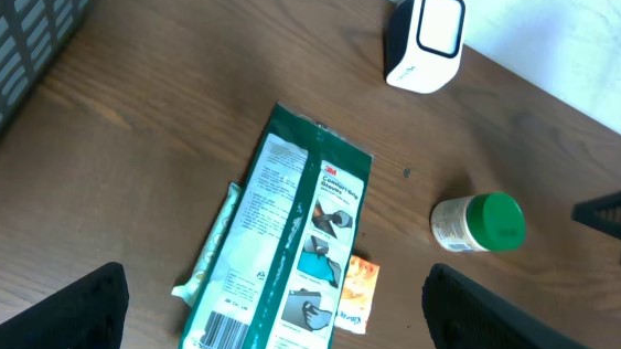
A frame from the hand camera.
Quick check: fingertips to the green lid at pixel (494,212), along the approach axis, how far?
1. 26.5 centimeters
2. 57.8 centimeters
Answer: 1.
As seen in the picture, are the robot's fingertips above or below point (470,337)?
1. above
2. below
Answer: 1.
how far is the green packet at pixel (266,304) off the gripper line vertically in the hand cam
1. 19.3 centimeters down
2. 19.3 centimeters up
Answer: 1.
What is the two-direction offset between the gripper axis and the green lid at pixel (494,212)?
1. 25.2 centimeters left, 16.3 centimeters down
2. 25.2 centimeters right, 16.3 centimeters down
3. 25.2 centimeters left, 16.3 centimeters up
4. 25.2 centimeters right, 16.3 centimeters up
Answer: 2.
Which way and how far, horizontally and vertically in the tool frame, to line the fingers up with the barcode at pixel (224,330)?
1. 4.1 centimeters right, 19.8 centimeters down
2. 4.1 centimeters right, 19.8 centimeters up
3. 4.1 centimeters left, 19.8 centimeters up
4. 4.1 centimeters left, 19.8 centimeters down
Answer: 4.
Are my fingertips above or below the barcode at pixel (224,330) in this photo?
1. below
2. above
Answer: 2.
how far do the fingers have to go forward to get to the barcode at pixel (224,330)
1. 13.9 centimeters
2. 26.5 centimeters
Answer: 1.
